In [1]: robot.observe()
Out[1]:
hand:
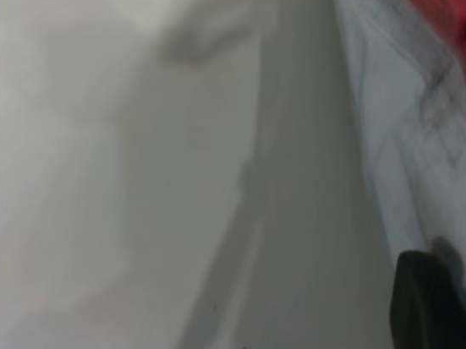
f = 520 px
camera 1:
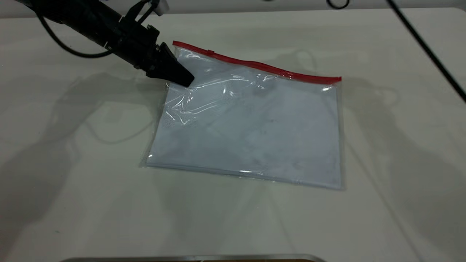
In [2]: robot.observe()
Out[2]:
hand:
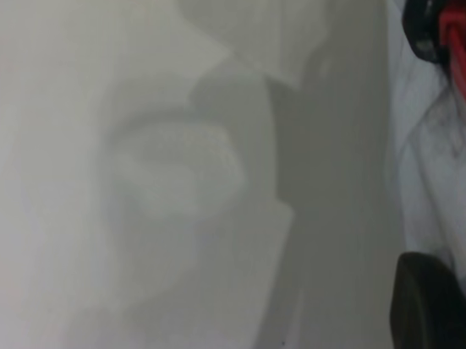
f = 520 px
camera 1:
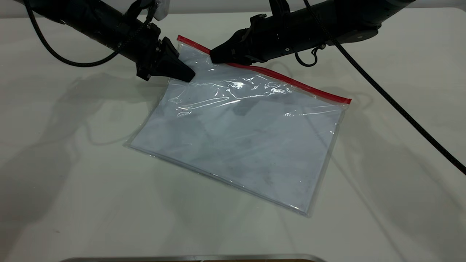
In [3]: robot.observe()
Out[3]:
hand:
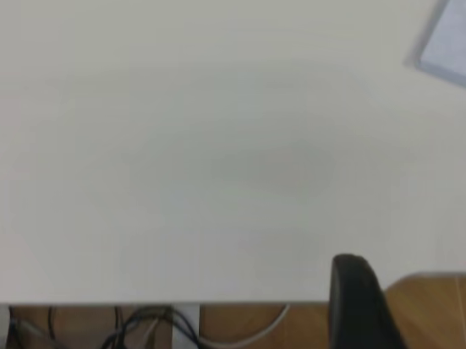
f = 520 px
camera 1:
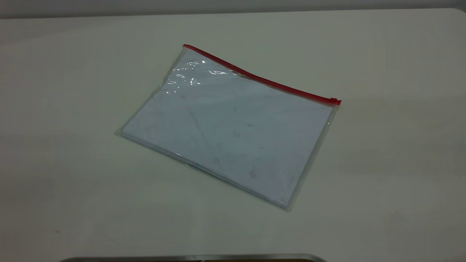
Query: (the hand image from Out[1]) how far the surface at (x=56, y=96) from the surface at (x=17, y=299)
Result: ~6.5 centimeters
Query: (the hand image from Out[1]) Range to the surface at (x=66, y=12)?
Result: ~18.4 centimeters
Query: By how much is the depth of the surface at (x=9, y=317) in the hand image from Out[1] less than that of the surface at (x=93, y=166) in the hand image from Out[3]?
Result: 36.9 centimeters
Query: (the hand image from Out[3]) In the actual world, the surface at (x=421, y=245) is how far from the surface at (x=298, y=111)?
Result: ~17.2 centimeters
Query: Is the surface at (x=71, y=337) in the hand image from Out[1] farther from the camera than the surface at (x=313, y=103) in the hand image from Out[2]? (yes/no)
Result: no
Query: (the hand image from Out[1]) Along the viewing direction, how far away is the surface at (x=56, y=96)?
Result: ~17.1 centimeters
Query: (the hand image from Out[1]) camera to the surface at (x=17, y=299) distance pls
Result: ~14.3 centimeters
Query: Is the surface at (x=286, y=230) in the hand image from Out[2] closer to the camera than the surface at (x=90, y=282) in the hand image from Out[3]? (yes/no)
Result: yes
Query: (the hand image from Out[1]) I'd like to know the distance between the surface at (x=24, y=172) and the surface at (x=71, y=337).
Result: ~5.0 centimeters
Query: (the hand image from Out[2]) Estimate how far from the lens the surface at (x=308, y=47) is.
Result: ~21.3 centimeters
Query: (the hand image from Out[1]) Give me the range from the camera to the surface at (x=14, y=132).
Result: ~16.0 centimeters
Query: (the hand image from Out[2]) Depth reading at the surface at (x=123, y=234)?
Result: ~17.7 centimeters
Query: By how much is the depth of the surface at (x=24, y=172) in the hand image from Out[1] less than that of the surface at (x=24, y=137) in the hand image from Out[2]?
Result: 3.0 centimeters
